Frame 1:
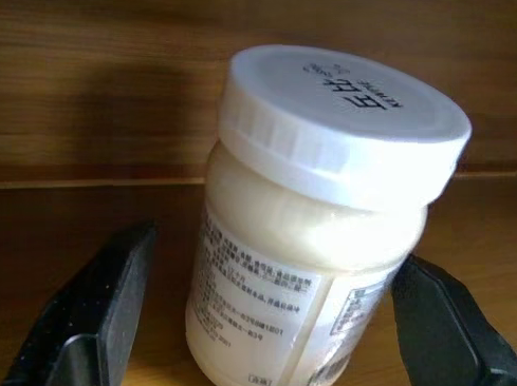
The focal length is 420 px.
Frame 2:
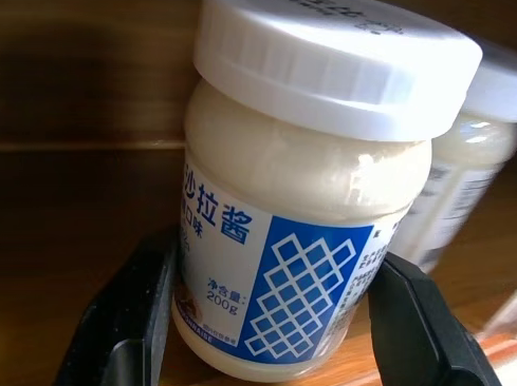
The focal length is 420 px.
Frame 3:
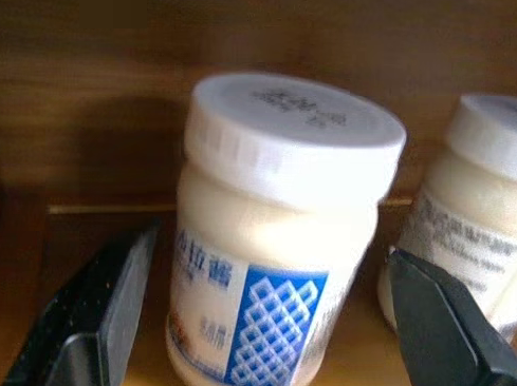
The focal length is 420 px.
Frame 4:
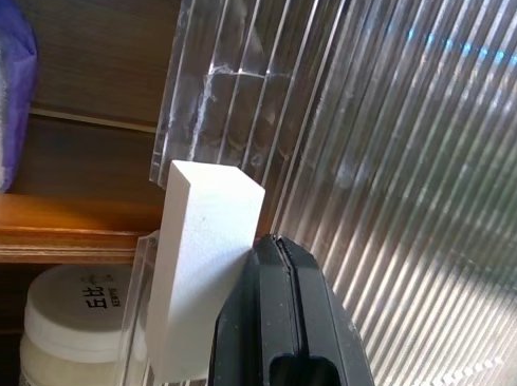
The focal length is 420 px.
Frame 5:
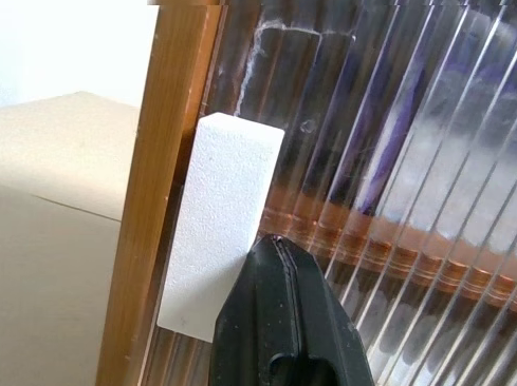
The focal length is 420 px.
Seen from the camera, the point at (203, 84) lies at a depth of 9.6 cm.
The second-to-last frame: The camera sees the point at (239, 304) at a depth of 8.1 cm.
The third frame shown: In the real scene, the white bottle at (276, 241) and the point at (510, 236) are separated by 8.1 cm, point to point.
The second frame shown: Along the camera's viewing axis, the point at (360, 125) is 6.6 cm out.
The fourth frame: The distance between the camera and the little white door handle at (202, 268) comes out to 9.5 cm.
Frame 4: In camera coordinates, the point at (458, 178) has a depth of 17.5 cm.
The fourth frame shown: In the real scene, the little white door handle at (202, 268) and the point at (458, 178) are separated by 12.7 cm, point to point.
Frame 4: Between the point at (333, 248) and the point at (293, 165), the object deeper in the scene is the point at (333, 248).
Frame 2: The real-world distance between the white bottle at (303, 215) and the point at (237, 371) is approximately 5.1 cm.
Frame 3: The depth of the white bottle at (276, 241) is 9.9 cm.
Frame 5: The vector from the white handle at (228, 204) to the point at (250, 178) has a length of 0.8 cm.
